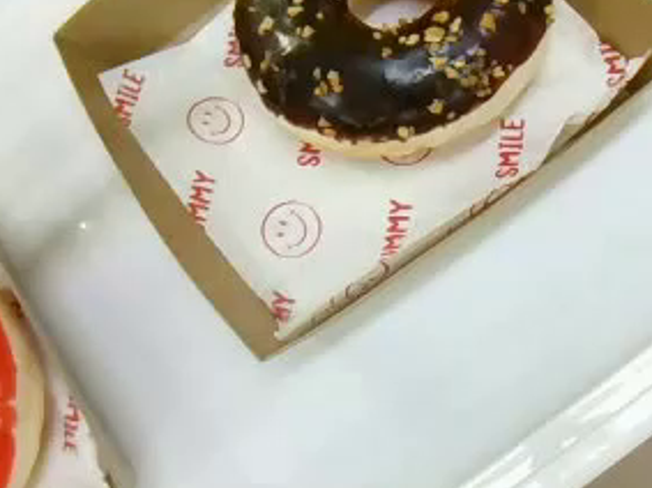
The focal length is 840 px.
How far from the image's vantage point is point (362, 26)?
0.224 meters

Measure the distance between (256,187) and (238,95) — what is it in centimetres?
3.2

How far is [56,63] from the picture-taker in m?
0.292

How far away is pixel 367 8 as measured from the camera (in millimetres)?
244

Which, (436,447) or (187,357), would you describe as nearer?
(436,447)

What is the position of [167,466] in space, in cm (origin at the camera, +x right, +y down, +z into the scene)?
(-5.0, 6.8, 24.9)

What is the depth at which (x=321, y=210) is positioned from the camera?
0.250m

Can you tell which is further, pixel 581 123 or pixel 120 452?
pixel 120 452

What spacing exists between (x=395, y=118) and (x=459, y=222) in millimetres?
32

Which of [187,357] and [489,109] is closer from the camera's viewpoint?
[489,109]

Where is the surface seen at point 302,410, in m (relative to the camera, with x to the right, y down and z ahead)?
(-0.007, 0.049, 0.242)

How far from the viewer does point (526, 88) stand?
9.51 inches

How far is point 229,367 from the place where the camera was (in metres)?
0.251

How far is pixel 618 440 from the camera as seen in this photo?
0.197m

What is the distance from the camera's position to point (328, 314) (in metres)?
0.216

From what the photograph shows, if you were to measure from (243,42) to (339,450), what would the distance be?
0.399 ft

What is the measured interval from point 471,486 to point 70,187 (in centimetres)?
16.7

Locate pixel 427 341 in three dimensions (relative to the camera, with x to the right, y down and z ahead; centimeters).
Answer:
(2.9, 2.8, 23.7)

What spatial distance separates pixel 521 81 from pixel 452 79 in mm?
24

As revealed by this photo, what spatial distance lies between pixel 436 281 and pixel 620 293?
0.175 feet

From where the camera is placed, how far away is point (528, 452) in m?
0.205
